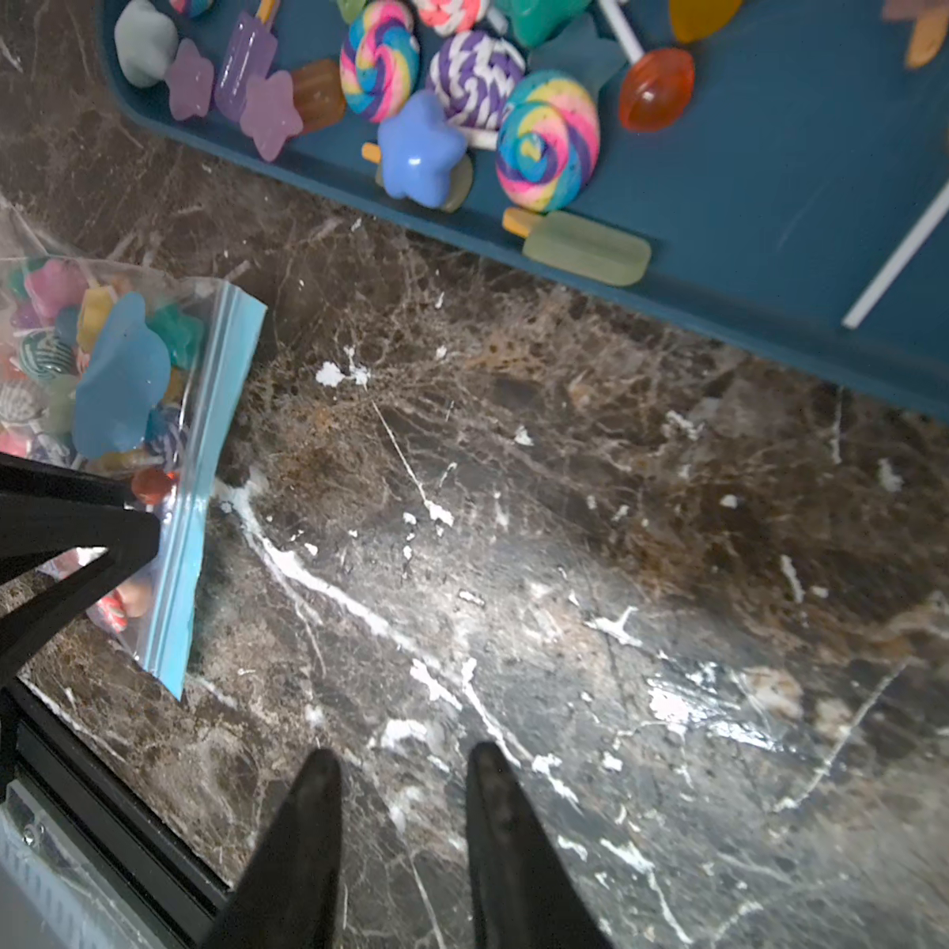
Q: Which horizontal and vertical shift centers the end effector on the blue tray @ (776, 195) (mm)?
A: Move 77 millimeters right and 86 millimeters up.
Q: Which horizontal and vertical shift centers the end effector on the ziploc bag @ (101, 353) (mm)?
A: Move 107 millimeters left and 39 millimeters up.
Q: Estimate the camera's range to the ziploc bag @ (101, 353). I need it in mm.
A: About 187 millimeters.
